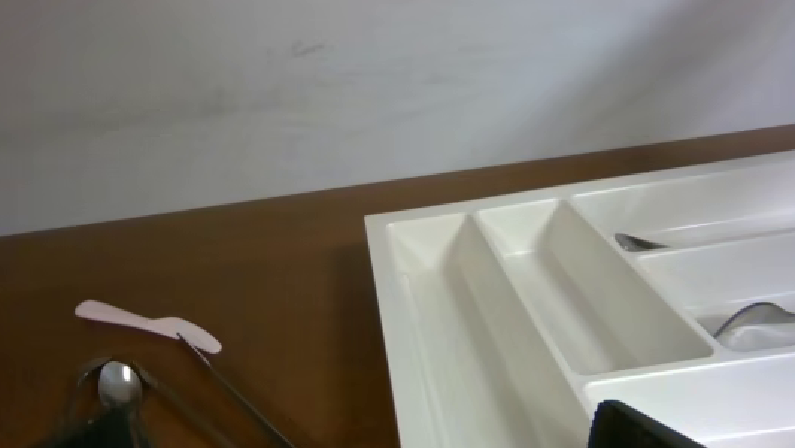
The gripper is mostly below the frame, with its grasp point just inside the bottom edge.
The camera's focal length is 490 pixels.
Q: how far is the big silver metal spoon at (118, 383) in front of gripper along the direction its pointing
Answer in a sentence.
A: The gripper's remaining advance to be level with the big silver metal spoon at (118, 383) is 7.8 in.
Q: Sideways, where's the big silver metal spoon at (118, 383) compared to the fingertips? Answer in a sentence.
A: To line the gripper up with the big silver metal spoon at (118, 383), it needs to move 6.9 in to the left.
